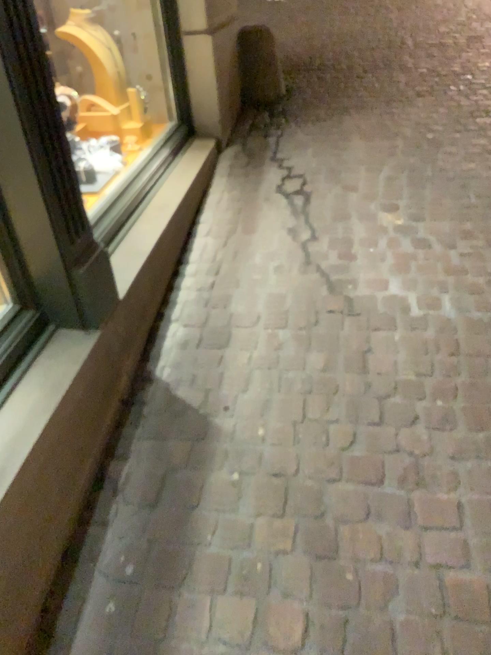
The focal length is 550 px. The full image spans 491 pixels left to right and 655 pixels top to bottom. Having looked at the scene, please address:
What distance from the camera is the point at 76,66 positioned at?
120 inches

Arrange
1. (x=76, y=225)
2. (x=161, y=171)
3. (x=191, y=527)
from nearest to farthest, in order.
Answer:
(x=191, y=527) → (x=76, y=225) → (x=161, y=171)

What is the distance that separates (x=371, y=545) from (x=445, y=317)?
2.97 ft

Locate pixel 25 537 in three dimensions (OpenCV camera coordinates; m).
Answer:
(-0.48, 0.47, 1.20)

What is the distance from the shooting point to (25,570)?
120cm

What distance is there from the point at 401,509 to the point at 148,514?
2.08 ft

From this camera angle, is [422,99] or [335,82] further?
[335,82]

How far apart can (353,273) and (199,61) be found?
1.60 m

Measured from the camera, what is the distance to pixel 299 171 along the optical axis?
2916 millimetres

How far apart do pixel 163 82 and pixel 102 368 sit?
2.00 m

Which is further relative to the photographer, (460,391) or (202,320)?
(202,320)

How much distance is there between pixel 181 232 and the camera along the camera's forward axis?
246 cm

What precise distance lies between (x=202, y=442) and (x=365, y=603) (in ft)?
1.96

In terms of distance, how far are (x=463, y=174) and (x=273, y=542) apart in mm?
2166

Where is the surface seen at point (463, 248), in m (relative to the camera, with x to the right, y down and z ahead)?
(0.88, -0.29, 2.23)

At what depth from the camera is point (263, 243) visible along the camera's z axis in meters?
2.39

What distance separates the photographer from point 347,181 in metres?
2.78

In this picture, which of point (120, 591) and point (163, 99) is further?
point (163, 99)

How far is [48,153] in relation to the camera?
136 cm

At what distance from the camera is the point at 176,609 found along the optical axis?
47.8 inches

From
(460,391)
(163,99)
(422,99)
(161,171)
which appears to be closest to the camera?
(460,391)

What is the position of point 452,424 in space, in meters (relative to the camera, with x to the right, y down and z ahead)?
(0.58, 0.29, 1.54)

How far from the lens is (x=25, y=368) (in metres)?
1.44
